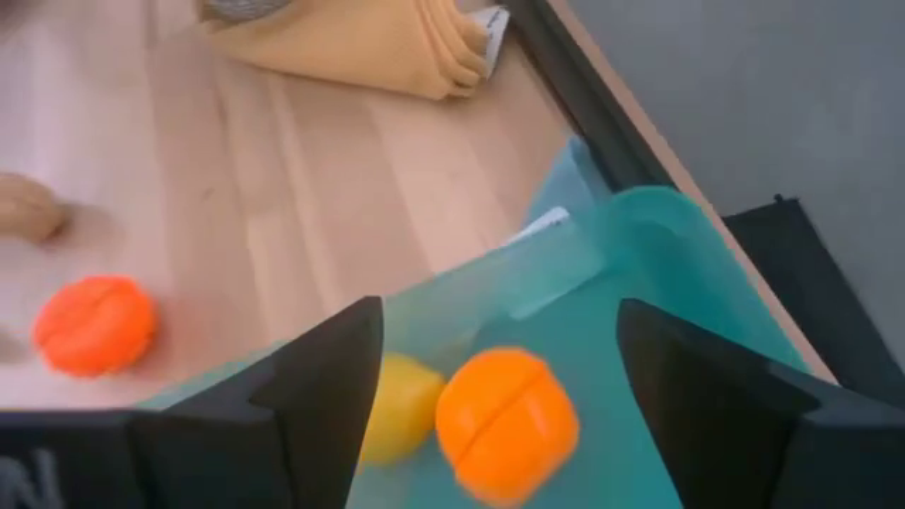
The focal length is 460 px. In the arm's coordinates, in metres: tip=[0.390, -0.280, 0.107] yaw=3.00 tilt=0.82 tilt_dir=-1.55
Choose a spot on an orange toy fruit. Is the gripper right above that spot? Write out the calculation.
Orange toy fruit: pixel (506, 419)
Where the gripper would land: (510, 377)
Offset right in the image ≈ -0.002 m
Offset up in the image ≈ -0.015 m
Image right, in the arm's axes = (cos(yaw), sin(yaw)) = (cos(3.00), sin(3.00)) = (-0.990, 0.141)
Image up, in the arm's axes = (-sin(yaw), cos(yaw)) = (-0.141, -0.990)
Move = offset right · image right + offset up · image up = -0.002 · (-0.990, 0.141) + (-0.015) · (-0.141, -0.990) = (0.004, 0.015) m
Goal = tip + move = (0.390, -0.280) + (0.004, 0.015) = (0.394, -0.265) m
Distance to move = √(0.004² + 0.015²) = 0.016 m
Lined up (within 0.02 m)? 0.016 < 0.02, so yes
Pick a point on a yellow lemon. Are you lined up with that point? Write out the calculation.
Yellow lemon: pixel (410, 382)
Where the gripper would land: (510, 377)
Offset right in the image ≈ -0.039 m
Offset up in the image ≈ 0.000 m
Image right, in the arm's axes = (cos(yaw), sin(yaw)) = (cos(3.00), sin(3.00)) = (-0.990, 0.141)
Image up, in the arm's axes = (-sin(yaw), cos(yaw)) = (-0.141, -0.990)
Move = offset right · image right + offset up · image up = -0.039 · (-0.990, 0.141) + 0.000 · (-0.141, -0.990) = (0.039, -0.005) m
Goal = tip + move = (0.390, -0.280) + (0.039, -0.005) = (0.429, -0.285) m
Distance to move = √(0.039² + (-0.005)²) = 0.039 m
Lined up (within 0.02 m)? 0.039 ≥ 0.02, so no
